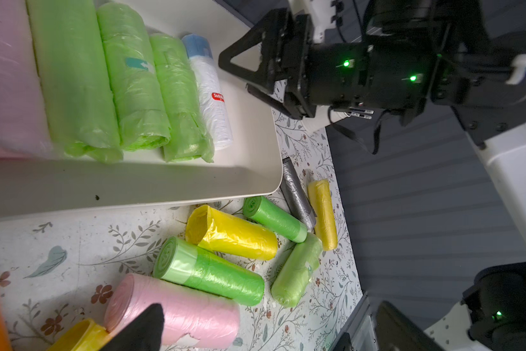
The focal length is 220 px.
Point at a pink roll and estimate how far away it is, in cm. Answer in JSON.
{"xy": [201, 316], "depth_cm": 22.2}
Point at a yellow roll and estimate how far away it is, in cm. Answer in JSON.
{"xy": [216, 230], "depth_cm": 25.6}
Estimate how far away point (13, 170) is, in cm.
17.1
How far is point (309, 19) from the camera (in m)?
0.187
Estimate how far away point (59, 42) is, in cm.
17.2
